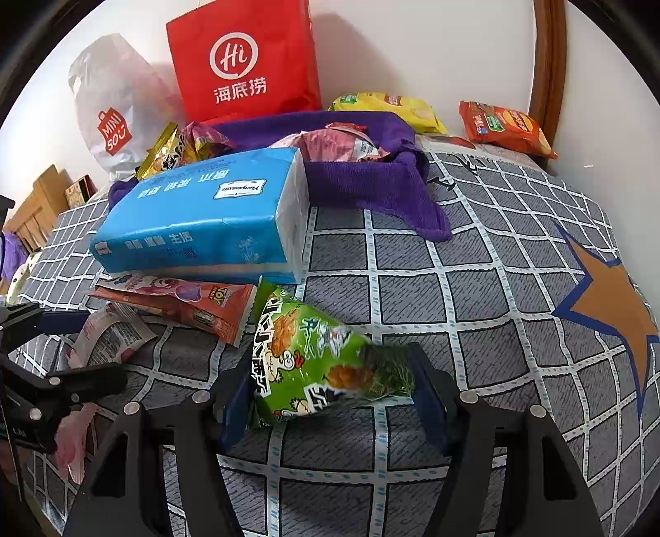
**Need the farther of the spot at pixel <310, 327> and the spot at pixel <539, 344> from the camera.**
The spot at pixel <539, 344> is farther.

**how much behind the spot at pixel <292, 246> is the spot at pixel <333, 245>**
About 32 mm further away.

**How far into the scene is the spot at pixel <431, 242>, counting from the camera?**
About 170 mm from the camera.

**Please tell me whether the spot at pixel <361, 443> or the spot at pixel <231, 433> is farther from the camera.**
My answer is the spot at pixel <361, 443>.

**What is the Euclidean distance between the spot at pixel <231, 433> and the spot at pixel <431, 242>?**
It's about 164 mm.

